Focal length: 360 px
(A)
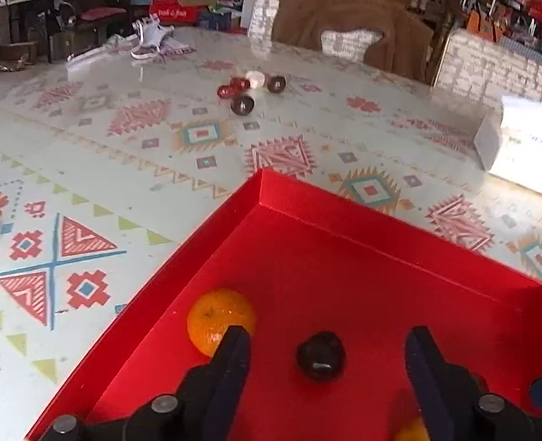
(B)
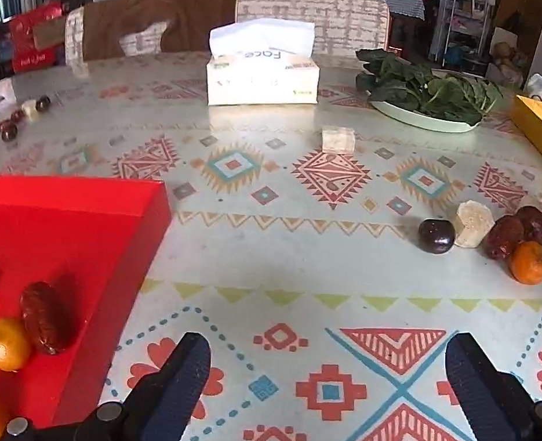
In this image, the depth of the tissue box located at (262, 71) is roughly 411 mm.
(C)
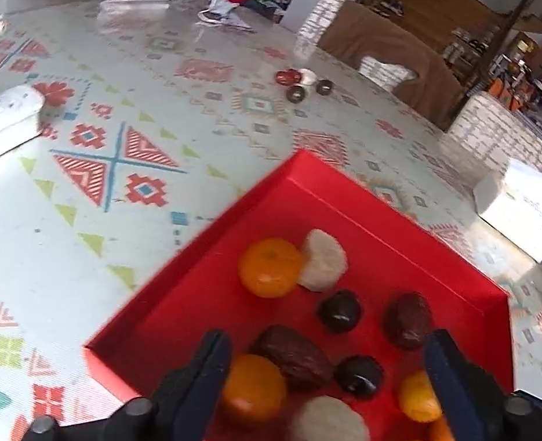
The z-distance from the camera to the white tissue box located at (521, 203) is 416 mm.
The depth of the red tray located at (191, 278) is 206 mm.
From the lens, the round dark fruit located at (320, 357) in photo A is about 169 mm away.
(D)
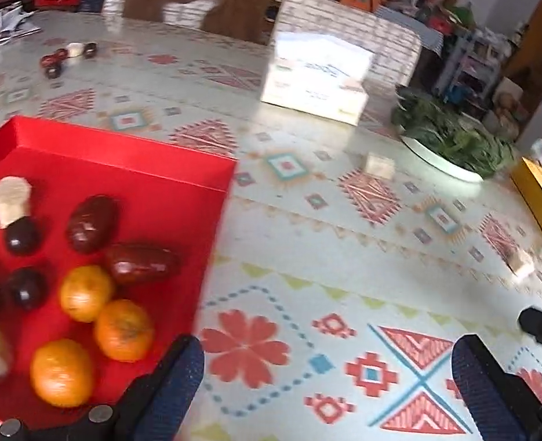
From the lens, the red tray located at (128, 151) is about 288 mm away.
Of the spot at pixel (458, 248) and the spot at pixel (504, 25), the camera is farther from the spot at pixel (504, 25).
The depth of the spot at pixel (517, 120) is 2813 mm.
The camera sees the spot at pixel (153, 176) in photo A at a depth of 308 mm.
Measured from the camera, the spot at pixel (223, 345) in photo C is 105 mm away.
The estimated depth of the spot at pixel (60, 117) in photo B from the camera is 452 mm.
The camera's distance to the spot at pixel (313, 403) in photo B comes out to 167 mm.
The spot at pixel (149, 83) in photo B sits 529 mm from the camera.
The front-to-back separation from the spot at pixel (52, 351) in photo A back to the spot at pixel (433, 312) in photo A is 42 mm.
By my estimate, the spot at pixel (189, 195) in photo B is 300 mm from the camera.
